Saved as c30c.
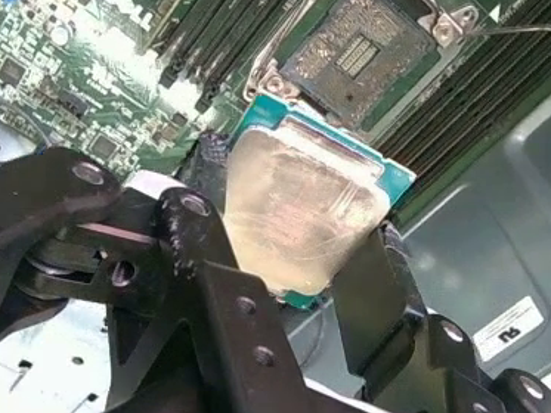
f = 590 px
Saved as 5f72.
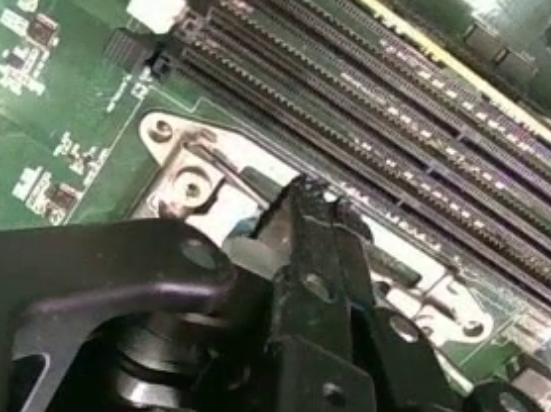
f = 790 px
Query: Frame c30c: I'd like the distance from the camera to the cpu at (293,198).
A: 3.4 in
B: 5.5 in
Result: B
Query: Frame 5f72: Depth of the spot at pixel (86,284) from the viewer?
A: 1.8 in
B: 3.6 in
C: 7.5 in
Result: B
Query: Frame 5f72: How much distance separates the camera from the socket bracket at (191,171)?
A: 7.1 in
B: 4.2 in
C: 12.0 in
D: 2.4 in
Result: A
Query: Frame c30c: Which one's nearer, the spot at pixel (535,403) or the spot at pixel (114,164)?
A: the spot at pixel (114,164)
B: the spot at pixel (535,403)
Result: B
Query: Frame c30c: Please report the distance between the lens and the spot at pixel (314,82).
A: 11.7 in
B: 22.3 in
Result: A
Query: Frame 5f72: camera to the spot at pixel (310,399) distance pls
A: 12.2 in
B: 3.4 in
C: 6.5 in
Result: B
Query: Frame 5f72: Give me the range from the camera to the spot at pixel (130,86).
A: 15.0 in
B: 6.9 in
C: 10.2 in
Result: B
